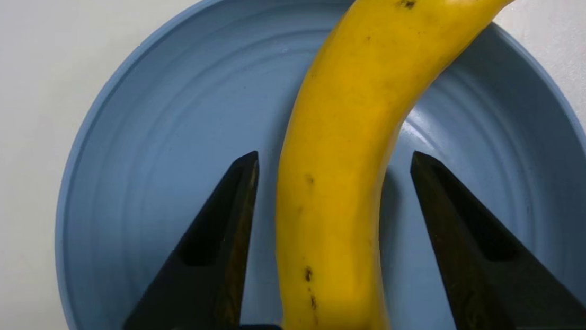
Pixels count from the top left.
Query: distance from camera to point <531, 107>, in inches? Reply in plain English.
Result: Looks like 5.1 inches.
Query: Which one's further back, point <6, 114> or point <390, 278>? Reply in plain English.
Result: Farther: point <6, 114>
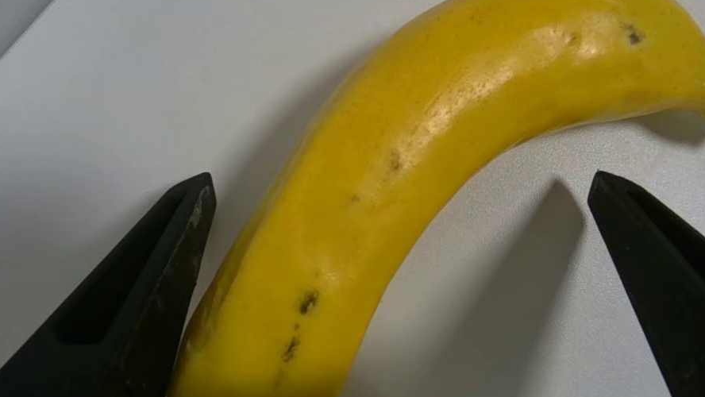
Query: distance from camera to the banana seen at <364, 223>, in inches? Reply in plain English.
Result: Looks like 3.8 inches.
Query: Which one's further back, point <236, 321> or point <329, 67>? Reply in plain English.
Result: Farther: point <329, 67>
